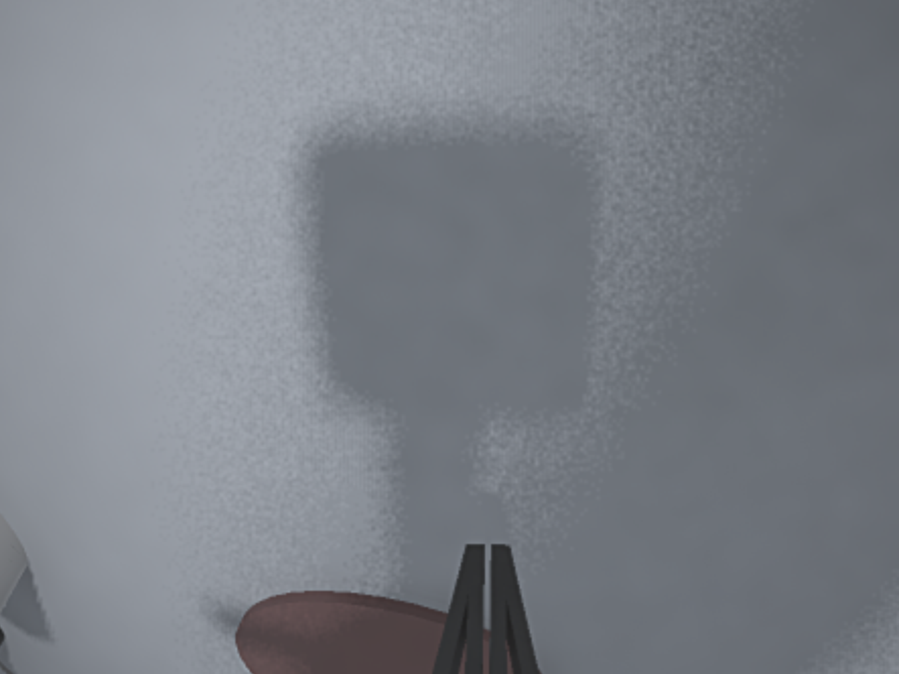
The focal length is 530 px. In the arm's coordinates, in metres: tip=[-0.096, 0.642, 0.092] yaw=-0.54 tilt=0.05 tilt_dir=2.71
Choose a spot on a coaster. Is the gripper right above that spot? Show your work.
Coaster: pixel (346, 642)
Going straight down, the gripper lands at: (495, 466)
Error right in the image ≈ -0.041 m
Error up in the image ≈ -0.069 m
Image right, in the arm's axes = (cos(yaw), sin(yaw)) = (cos(-0.54), sin(-0.54)) = (0.858, -0.514)
Image up, in the arm's axes = (-sin(yaw), cos(yaw)) = (0.514, 0.858)
Move = error right × image right + error up × image up = -0.041 × (0.858, -0.514) + (-0.069) × (0.514, 0.858) = (-0.071, -0.038) m
New position = tip + move = (-0.096, 0.642) + (-0.071, -0.038) = (-0.167, 0.604) m
Distance to move = √((-0.071)² + (-0.038)²) = 0.081 m
Lined up (within 0.02 m)? 0.081 ≥ 0.02, so no
